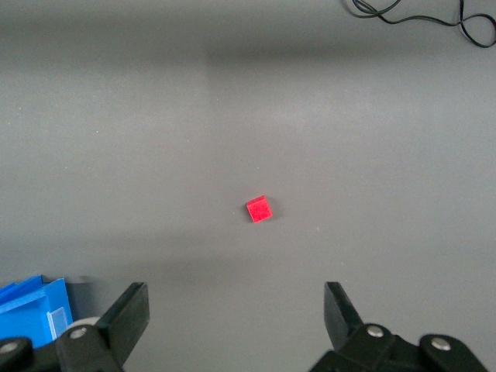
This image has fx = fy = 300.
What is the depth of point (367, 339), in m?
0.099
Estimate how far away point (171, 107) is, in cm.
55.1
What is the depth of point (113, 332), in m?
0.116
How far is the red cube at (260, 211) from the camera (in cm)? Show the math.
Actual span ≈ 4.2 cm
Endpoints: (255, 199), (264, 219)
Apparent span = √((264 - 255)² + (219 - 199)²) = 22 px
Distance = focal length × actual span / apparent span = 300 × 4.2 / 22 = 57.3 cm
